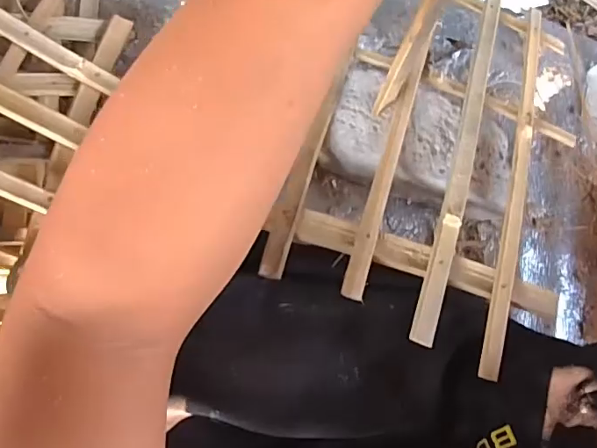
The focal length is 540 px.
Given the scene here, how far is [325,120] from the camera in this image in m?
0.565

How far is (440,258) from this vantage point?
520mm

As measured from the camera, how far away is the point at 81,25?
0.554m

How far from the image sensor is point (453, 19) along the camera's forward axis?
0.721 metres

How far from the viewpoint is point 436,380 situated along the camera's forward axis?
1.566 ft

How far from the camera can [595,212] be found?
26.97 inches

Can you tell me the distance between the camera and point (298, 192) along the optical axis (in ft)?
1.705

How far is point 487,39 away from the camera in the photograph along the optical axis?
25.05 inches
